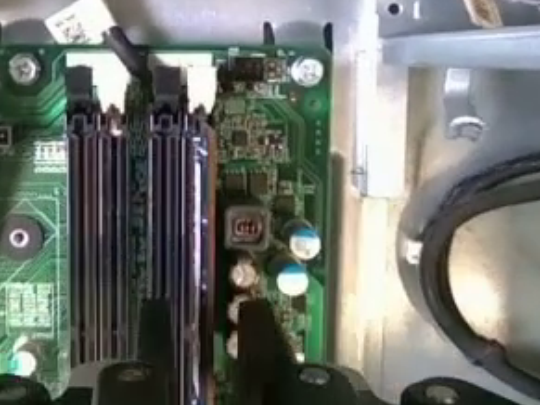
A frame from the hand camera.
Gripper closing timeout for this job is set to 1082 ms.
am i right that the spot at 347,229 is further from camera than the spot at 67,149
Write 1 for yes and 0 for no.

1

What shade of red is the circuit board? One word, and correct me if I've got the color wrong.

Green

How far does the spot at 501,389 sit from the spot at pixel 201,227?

Around 107 millimetres

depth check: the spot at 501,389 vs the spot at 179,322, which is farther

The spot at 501,389

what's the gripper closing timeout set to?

The gripper closing timeout is 1082 ms.

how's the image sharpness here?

Soft and a bit blurry

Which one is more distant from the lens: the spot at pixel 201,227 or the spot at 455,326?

The spot at 455,326

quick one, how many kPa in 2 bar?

200 kPa

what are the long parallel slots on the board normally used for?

Holding memory modules

